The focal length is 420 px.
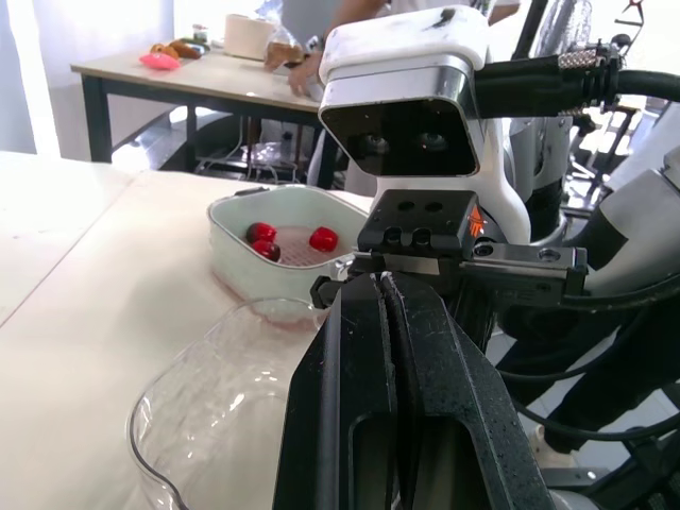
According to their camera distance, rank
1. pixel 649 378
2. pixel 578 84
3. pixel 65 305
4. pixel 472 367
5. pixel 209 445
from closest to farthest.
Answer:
pixel 472 367
pixel 578 84
pixel 209 445
pixel 65 305
pixel 649 378

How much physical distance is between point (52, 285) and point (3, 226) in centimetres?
13.5

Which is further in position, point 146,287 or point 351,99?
point 146,287

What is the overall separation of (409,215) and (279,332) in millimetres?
258

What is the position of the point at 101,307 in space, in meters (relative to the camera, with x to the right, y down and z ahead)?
(-0.214, 0.047, 0.370)

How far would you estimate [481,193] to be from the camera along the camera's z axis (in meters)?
0.15

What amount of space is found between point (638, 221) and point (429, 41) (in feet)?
0.78

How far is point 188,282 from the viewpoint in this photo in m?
0.42

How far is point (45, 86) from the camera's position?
103.2 centimetres

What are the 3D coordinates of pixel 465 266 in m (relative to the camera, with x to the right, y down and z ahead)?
(0.039, 0.003, 0.133)

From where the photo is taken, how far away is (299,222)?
51.0 centimetres

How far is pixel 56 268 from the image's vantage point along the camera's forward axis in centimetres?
40.8

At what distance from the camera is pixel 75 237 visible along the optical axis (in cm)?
45.9

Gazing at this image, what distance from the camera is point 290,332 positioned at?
0.38 m

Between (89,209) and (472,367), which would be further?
(89,209)

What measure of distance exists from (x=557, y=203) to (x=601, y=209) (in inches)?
2.32

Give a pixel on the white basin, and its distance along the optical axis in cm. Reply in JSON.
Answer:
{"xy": [235, 274], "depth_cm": 38.1}

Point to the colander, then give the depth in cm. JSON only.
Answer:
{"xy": [296, 245], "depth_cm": 47.5}

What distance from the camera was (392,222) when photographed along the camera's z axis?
14.2 cm
